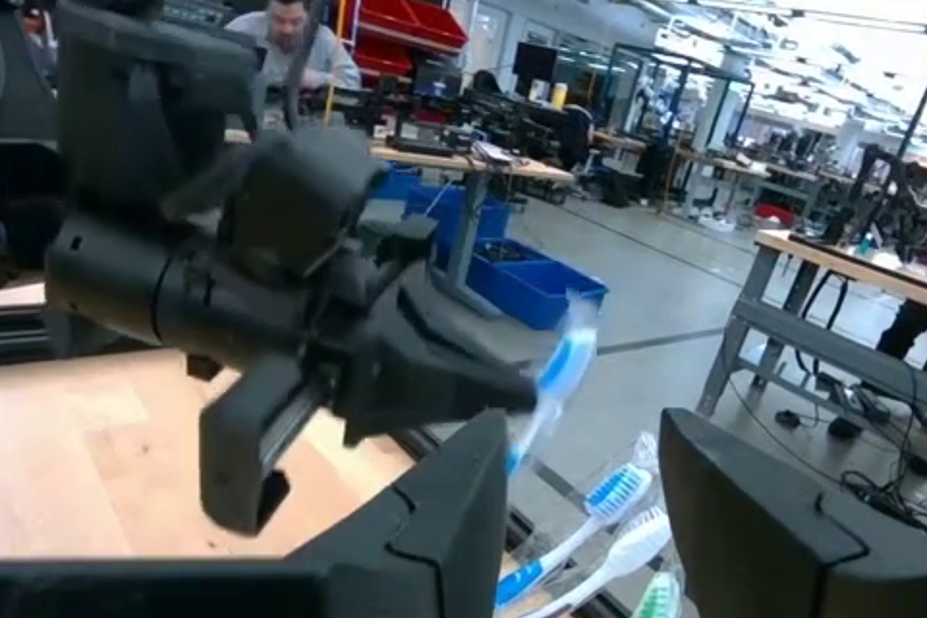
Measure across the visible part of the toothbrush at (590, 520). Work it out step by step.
Physical span: about 8.5 cm
Endpoints: (504, 606), (643, 469)
Span in the image = sqrt((643 - 504)^2 + (606 - 469)^2) = 195 px
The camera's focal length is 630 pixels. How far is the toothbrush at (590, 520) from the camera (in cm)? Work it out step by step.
Distance from the camera = focal length * physical span / span in the image = 630 * 8.5 / 195 = 27.5 cm
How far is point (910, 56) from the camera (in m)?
4.852
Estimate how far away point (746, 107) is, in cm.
531.6
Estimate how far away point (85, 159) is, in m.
0.232
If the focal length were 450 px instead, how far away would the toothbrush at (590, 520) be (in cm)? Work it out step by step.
Distance from the camera = focal length * physical span / span in the image = 450 * 8.5 / 195 = 19.6 cm
